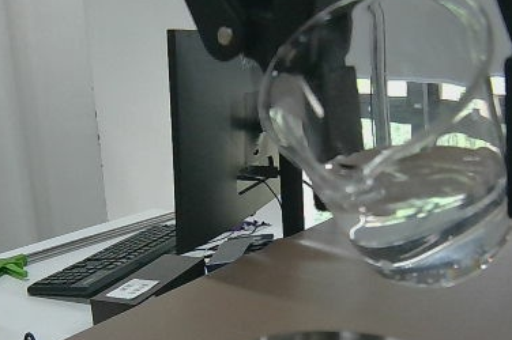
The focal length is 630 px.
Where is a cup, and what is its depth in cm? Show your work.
Pixel: (376, 98)
Edges: (282, 151), (499, 125)
Size in the image = sqrt((499 - 282)**2 + (151 - 125)**2) = 219 px
True size ~ 5.2 cm
Depth = focal length * true size / size in the image = 630 * 5.2 / 219 = 15.0 cm
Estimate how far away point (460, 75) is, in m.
0.137
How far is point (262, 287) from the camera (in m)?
0.877
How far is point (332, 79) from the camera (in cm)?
15.2
